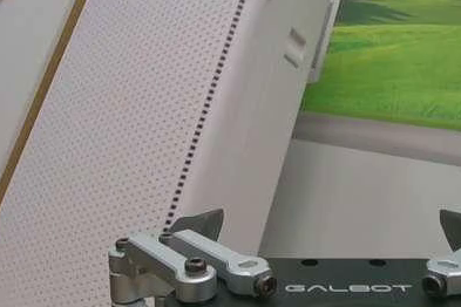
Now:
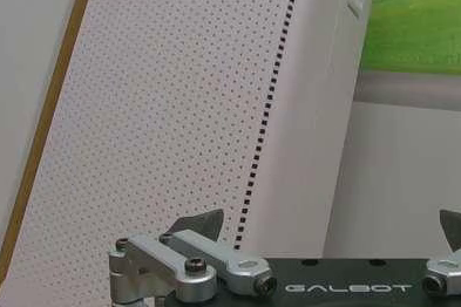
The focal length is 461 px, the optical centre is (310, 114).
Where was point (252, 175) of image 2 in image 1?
[175, 199]
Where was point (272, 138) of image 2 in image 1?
[197, 170]
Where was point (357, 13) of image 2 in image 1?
[296, 63]
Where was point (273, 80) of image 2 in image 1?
[202, 119]
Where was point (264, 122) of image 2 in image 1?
[190, 155]
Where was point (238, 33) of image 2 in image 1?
[180, 77]
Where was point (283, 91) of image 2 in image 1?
[210, 130]
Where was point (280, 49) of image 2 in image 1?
[211, 93]
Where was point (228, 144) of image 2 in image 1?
[159, 171]
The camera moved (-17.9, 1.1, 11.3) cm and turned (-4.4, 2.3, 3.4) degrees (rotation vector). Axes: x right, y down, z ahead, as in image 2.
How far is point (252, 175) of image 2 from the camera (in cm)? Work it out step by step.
Same point in image 1: (175, 199)
Lens distortion: small
Without the rotation = (175, 199) rotated by (4.4, -2.3, -3.4) degrees = (161, 172)
Parallax in x = 161 - 252 = -91 px
Pixels from centre = 161 - 310 = -149 px
Depth = (focal length * move right - pixels from centre * move ahead) / parallax = (461 * (-17.9) - (-149) * 11.3) / (-91) = (-8251.9 - (-1683.7)) / (-91) = -6568.2 / (-91) = 72.2 cm
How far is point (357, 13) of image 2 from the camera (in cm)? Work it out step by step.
Same point in image 1: (296, 63)
Lens distortion: small
Without the rotation = (296, 63) rotated by (4.4, -2.3, -3.4) degrees = (273, 28)
Parallax in x = 273 - 357 = -84 px
Pixels from centre = 273 - 310 = -37 px
Depth = (focal length * move right - pixels from centre * move ahead) / parallax = (461 * (-17.9) - (-37) * 11.3) / (-84) = (-8251.9 - (-418.1)) / (-84) = -7833.8 / (-84) = 93.3 cm
